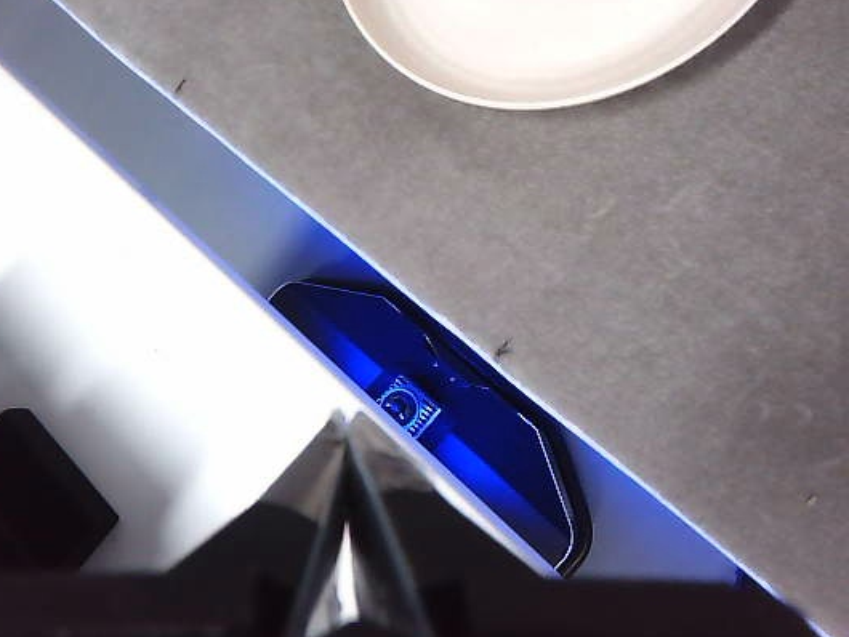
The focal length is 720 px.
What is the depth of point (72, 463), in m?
0.382
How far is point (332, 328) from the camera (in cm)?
100.3
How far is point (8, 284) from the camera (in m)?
0.408
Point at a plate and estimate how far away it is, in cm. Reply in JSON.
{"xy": [490, 26], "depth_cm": 33.3}
